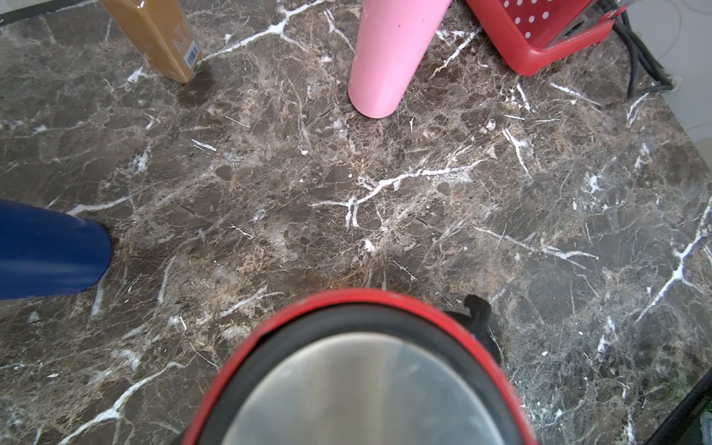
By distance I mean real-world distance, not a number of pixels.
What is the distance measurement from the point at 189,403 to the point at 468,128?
1.343ft

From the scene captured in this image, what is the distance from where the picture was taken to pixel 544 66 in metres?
0.33

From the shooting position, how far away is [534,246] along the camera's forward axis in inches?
12.17

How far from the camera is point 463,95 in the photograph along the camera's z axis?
32.9cm

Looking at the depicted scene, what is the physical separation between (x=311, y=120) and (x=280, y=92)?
0.153 ft

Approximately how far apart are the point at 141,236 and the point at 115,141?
0.10m

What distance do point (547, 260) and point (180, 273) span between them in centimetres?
41.3

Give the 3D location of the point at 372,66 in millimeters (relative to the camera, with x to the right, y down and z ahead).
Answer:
(18, -136, 234)

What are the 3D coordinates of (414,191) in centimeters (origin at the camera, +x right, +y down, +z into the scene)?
(7.2, -3.4, 29.4)

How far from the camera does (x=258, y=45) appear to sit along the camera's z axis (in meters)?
0.29

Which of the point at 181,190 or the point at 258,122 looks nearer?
the point at 181,190

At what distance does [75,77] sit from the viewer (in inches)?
9.99

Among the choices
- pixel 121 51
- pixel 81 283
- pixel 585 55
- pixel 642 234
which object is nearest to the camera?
pixel 81 283

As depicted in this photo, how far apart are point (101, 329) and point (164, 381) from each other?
7.1 centimetres

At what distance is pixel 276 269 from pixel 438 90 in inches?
11.31

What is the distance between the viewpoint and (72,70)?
0.835ft

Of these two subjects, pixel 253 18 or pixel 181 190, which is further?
pixel 253 18

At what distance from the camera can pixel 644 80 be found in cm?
39.1

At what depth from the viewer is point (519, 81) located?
349 mm

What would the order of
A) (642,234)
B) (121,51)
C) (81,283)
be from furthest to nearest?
(642,234) → (121,51) → (81,283)

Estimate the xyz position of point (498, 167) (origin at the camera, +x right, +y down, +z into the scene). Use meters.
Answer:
(0.187, -0.066, 0.320)

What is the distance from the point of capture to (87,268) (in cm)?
21.0
